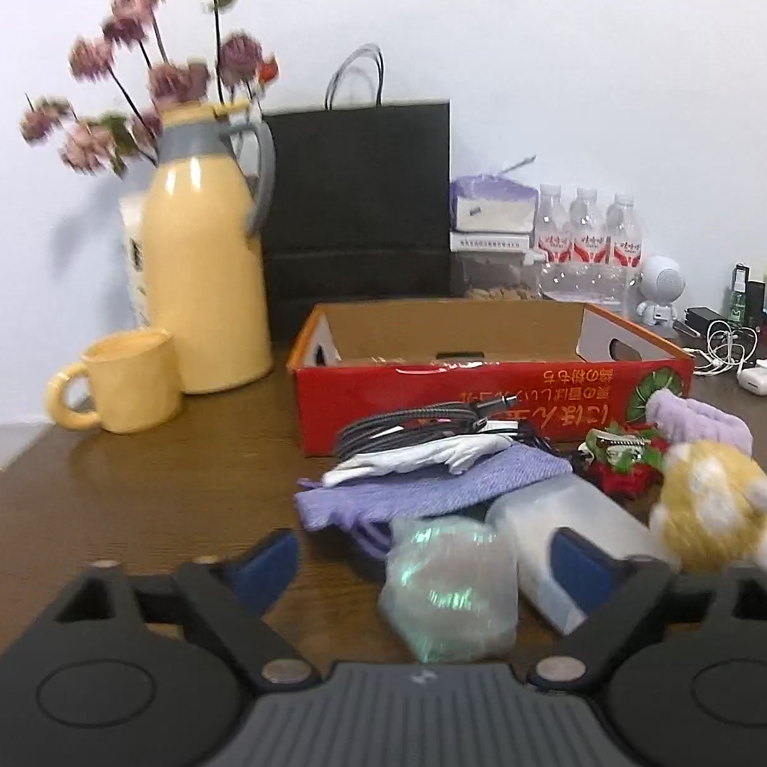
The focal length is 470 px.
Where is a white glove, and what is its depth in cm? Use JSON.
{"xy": [422, 457], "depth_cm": 24.5}
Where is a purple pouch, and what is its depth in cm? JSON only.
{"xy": [429, 489], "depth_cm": 23.7}
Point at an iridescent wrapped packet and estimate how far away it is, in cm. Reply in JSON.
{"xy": [451, 591], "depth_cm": 17.4}
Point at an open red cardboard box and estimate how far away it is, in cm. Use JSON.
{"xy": [408, 383], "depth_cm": 33.4}
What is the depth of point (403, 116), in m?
0.50
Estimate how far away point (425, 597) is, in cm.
17.3
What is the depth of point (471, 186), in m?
0.51
